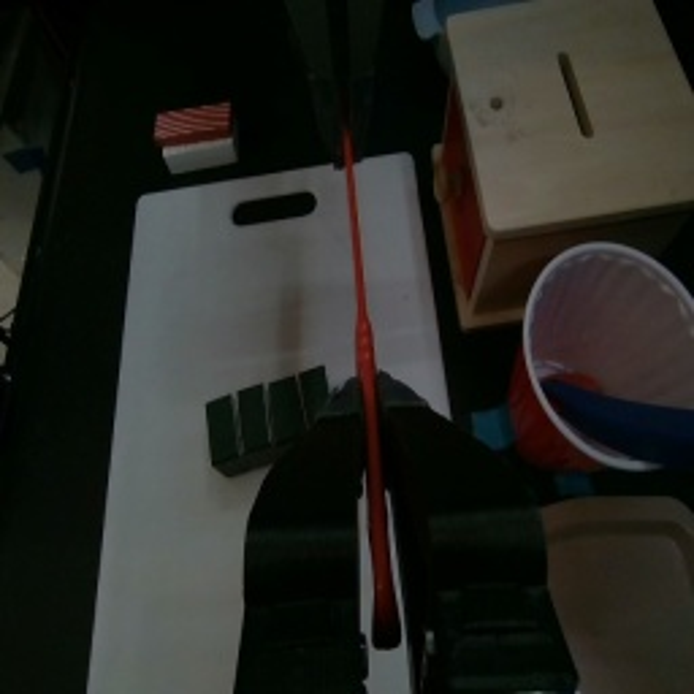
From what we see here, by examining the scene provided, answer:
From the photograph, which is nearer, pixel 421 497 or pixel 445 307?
pixel 421 497

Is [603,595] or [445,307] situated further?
[445,307]

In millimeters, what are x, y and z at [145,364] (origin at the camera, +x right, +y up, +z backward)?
(-187, -12, -385)

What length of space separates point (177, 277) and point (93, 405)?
0.115 m

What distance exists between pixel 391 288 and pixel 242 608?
0.230m

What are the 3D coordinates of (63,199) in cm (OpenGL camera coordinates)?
(-31.7, 12.3, -46.5)

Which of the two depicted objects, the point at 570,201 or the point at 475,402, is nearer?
the point at 570,201

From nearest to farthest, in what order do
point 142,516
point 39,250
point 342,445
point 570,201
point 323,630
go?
point 323,630
point 342,445
point 570,201
point 142,516
point 39,250

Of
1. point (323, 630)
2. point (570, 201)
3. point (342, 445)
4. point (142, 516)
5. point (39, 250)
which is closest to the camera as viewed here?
point (323, 630)

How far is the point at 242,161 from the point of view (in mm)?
457

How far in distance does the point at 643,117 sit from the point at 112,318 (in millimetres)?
453

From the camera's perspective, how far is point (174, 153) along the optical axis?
0.446m

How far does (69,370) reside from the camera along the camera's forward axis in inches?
15.48

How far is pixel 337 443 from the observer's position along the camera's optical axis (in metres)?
0.094

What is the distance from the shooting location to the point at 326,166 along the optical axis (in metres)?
0.444

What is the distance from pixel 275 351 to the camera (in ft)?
1.237

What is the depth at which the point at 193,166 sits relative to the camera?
1.501 feet

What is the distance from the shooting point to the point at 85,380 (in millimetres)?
387

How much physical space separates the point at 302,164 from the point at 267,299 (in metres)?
0.126

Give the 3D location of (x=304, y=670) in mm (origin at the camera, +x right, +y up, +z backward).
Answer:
(-7, -37, -64)

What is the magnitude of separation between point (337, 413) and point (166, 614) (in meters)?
0.277

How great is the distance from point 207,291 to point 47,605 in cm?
22.8

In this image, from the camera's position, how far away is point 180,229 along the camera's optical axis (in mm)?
435
